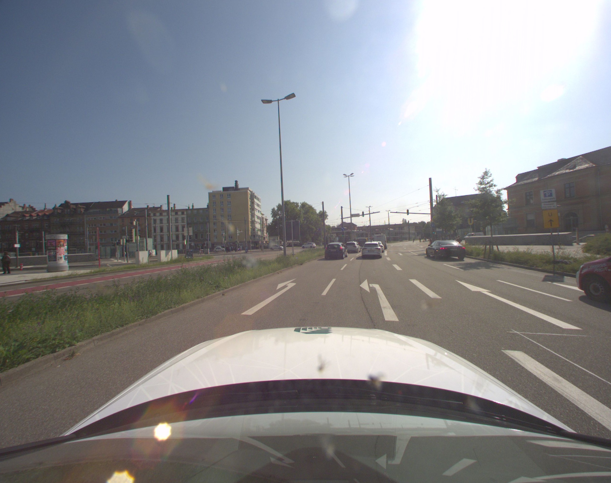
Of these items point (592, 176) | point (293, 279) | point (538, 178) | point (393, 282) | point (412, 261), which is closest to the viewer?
point (393, 282)

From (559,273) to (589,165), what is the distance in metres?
43.4

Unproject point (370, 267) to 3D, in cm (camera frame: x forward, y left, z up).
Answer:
(1330, -354, -155)

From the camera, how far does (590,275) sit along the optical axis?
558 cm

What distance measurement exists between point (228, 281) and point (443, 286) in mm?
7146

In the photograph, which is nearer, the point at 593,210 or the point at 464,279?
the point at 464,279

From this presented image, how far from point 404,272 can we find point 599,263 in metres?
6.01

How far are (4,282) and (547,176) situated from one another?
65643mm

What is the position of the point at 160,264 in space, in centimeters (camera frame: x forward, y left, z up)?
(1890, 1235, -201)

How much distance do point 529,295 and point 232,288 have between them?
8.51 m

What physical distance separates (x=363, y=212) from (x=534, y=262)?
87.0 ft

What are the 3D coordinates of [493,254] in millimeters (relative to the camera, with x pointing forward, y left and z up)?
(14866, -11966, -901)

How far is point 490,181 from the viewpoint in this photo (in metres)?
16.2

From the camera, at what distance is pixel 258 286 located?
8029 millimetres

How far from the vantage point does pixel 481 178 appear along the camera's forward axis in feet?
53.8

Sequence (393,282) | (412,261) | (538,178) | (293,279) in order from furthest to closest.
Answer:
(538,178), (412,261), (293,279), (393,282)

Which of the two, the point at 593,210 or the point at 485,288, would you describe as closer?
the point at 485,288

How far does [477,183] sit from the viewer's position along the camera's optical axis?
16580mm

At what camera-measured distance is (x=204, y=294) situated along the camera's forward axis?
6.37 m

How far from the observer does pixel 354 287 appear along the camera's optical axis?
24.6ft

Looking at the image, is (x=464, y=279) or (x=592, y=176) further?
(x=592, y=176)

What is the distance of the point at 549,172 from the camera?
41.4 meters

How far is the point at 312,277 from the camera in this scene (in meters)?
9.87
